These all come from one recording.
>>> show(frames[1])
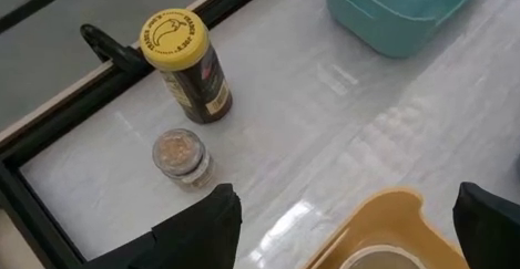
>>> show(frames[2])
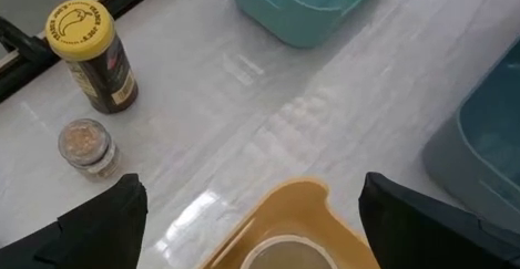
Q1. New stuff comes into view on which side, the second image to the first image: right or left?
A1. left

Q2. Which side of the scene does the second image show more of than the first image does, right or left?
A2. right

